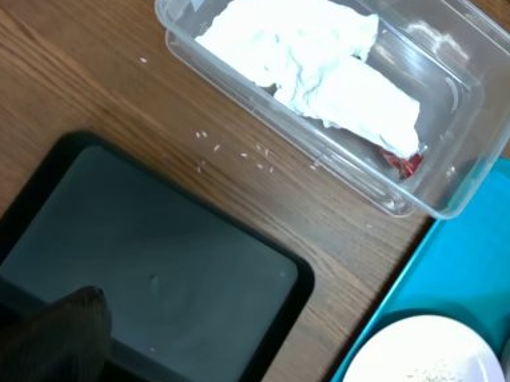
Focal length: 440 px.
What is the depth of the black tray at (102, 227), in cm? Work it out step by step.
Real size ≈ 28.7 cm
Edges: (4, 213), (266, 369)
Apparent size = √((266 - 4)² + (369 - 213)²) = 305 px
Depth = focal length · real size / apparent size = 440 · 28.7 / 305 = 41.4 cm
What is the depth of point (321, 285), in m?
0.456
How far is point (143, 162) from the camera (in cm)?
43.0
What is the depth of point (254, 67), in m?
0.447
